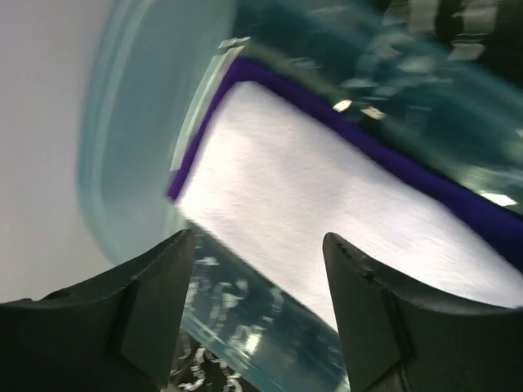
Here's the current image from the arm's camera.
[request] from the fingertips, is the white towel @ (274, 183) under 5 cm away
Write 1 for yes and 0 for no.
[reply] 0
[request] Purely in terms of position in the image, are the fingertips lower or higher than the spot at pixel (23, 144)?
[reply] lower
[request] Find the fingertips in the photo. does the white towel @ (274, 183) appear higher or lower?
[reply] higher
